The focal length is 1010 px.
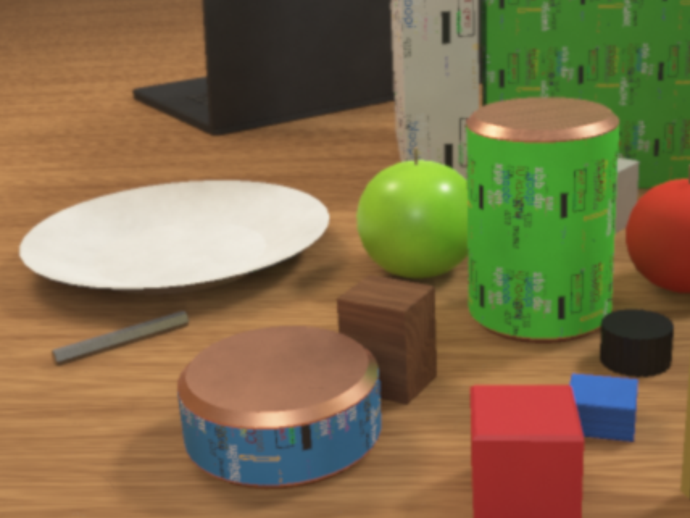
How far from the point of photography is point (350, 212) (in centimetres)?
70.9

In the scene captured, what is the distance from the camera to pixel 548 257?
48.4 cm

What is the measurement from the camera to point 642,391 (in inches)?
18.01

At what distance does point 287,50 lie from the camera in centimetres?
92.7

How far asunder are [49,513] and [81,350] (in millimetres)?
133

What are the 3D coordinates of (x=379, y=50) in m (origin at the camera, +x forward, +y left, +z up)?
(0.981, -0.034, 0.203)

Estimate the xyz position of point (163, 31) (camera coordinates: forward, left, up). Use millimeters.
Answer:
(1541, 278, 349)

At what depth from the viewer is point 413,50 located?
0.68 m

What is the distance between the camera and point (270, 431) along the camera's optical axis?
15.27 inches

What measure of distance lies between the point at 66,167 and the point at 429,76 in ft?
1.13

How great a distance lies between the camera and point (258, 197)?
2.300 ft

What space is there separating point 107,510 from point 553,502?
172 mm

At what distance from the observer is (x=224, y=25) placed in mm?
883

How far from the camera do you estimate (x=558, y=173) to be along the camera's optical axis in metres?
0.47

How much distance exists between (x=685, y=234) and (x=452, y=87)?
0.740ft

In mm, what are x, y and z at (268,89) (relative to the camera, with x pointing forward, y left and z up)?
(933, 71, 157)
